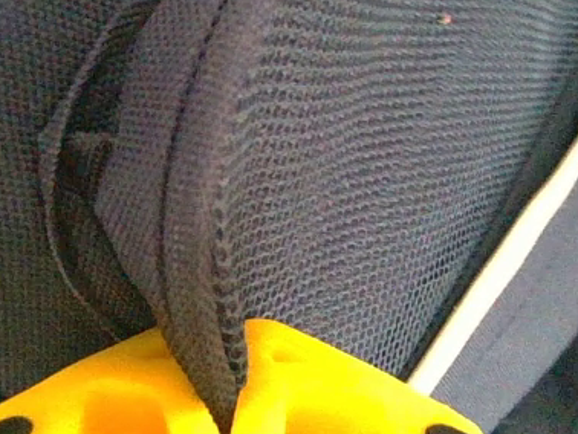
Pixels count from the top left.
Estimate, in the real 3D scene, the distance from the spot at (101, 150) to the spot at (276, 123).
1.0in

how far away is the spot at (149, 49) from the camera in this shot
3.0in

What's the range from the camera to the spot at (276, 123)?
3.0in

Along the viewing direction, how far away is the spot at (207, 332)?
2.7in

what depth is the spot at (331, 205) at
3.8in

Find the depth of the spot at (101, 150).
3.1in

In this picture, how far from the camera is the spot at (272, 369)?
3.1in

